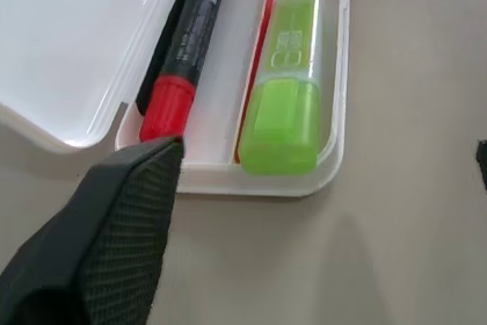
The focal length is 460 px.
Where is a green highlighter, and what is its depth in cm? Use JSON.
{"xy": [280, 141], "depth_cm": 15.7}
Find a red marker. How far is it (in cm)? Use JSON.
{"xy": [174, 92], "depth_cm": 19.0}
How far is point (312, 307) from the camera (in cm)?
14.8
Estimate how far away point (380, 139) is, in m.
0.185
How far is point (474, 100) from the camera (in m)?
0.191
